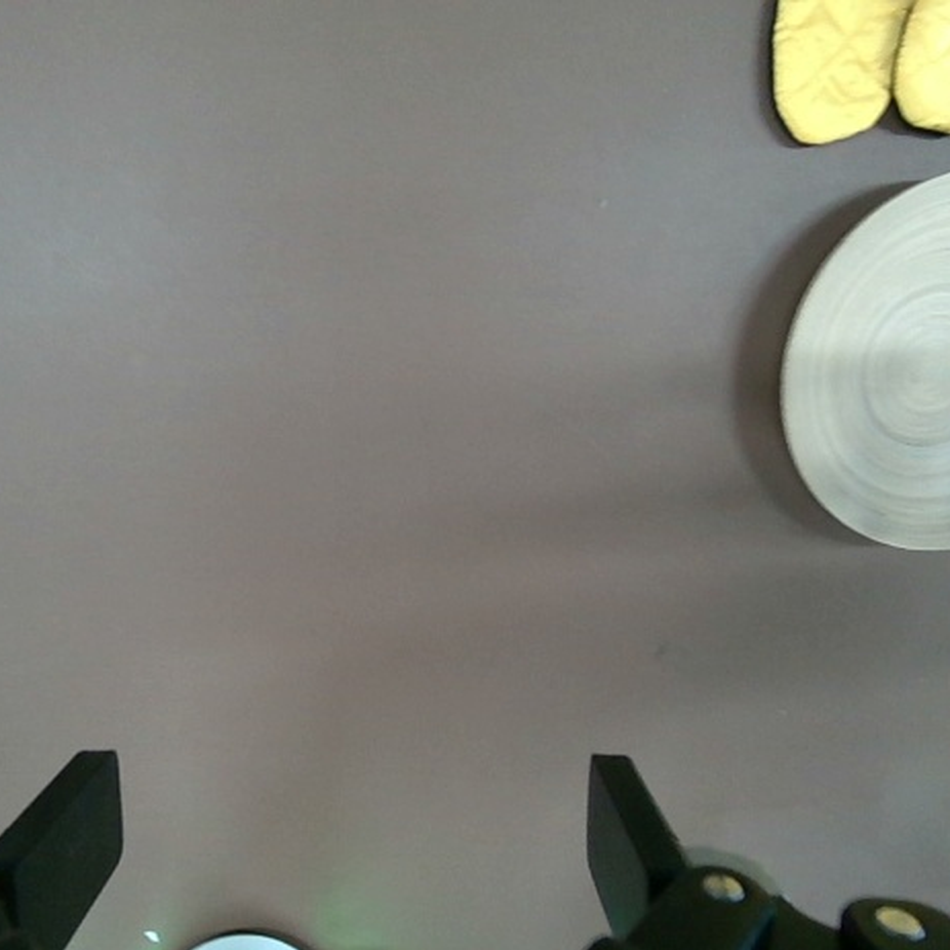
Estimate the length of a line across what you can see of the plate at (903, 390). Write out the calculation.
True size ≈ 28.6 cm
Opposite edges: (917, 185), (917, 548)
Size in pixels = 548 - 185 = 363 px
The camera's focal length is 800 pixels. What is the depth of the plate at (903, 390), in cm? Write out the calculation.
Distance from the camera = focal length × true size / size in pixels = 800 × 28.6 / 363 = 63.0 cm
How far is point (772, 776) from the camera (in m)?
0.742
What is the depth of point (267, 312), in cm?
58.9
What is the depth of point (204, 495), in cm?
61.8
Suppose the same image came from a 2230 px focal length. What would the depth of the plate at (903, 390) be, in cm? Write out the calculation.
Distance from the camera = focal length × true size / size in pixels = 2230 × 28.6 / 363 = 175.7 cm
